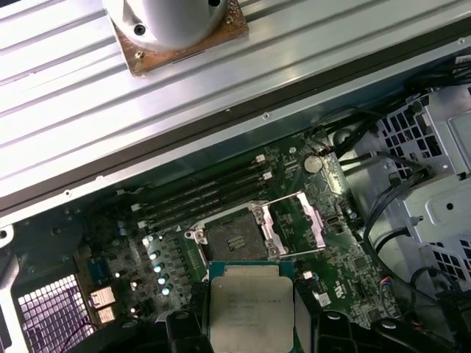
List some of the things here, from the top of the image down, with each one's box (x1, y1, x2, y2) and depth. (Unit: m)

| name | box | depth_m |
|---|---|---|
| black cable | [336, 119, 379, 159] | 0.345 |
| green computer motherboard | [87, 132, 397, 327] | 0.333 |
| black cable | [339, 151, 425, 171] | 0.294 |
| black cable | [375, 228, 410, 253] | 0.334 |
| black cable | [410, 266, 461, 310] | 0.309 |

